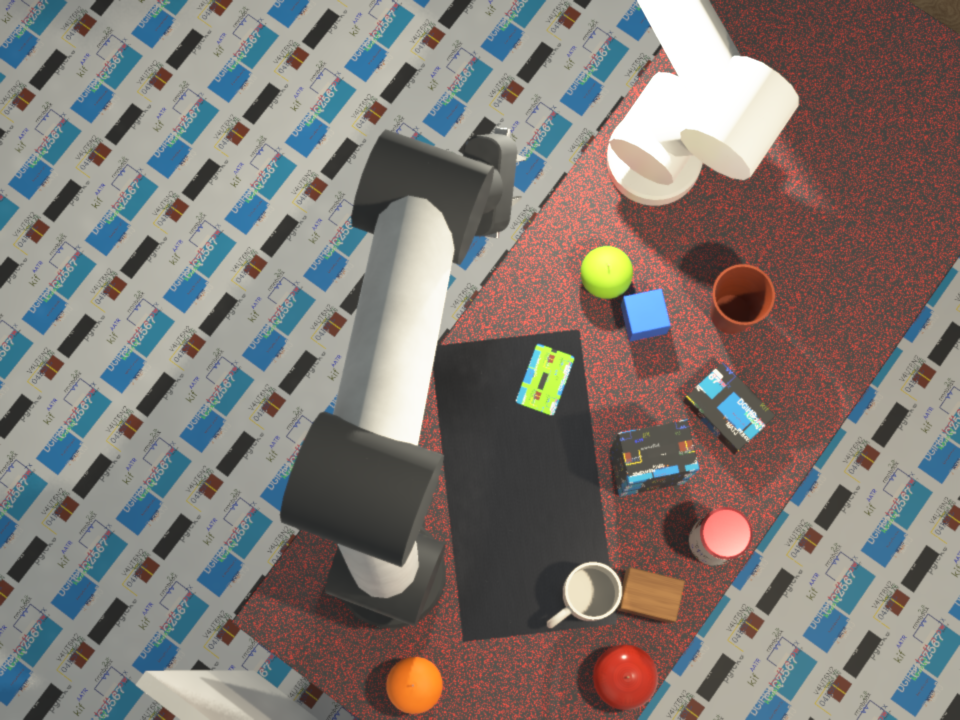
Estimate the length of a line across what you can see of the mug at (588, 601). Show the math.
Actual size: about 6.9 cm
Opposite edges: (563, 590), (611, 611)
Size in pixels = sqrt((611 - 563)^2 + (611 - 590)^2) = 52 px
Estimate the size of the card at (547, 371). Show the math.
Actual size: about 8.3 cm
Opposite edges: (534, 408), (555, 350)
Size in pixels = sqrt((555 - 534)^2 + (408 - 350)^2) = 62 px
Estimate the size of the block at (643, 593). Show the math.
Actual size: about 7.5 cm
Opposite edges: (622, 588), (679, 602)
Size in pixels = sqrt((679 - 622)^2 + (602 - 588)^2) = 59 px
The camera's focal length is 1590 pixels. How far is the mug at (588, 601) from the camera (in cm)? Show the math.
Distance from the camera = focal length * actual size / size in pixels = 1590 * 6.9 / 52 = 211.0 cm
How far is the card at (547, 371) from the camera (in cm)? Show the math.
Distance from the camera = focal length * actual size / size in pixels = 1590 * 8.3 / 62 = 212.9 cm
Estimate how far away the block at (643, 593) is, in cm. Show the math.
Distance from the camera = focal length * actual size / size in pixels = 1590 * 7.5 / 59 = 202.1 cm
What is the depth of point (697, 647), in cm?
268.3
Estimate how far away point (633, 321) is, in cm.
211.3
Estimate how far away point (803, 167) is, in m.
2.21
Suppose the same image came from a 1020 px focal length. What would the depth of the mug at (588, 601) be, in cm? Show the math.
Distance from the camera = focal length * actual size / size in pixels = 1020 * 6.9 / 52 = 135.3 cm
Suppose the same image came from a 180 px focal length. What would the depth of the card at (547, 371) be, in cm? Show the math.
Distance from the camera = focal length * actual size / size in pixels = 180 * 8.3 / 62 = 24.1 cm
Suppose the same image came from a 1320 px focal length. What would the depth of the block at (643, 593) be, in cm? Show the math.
Distance from the camera = focal length * actual size / size in pixels = 1320 * 7.5 / 59 = 167.8 cm
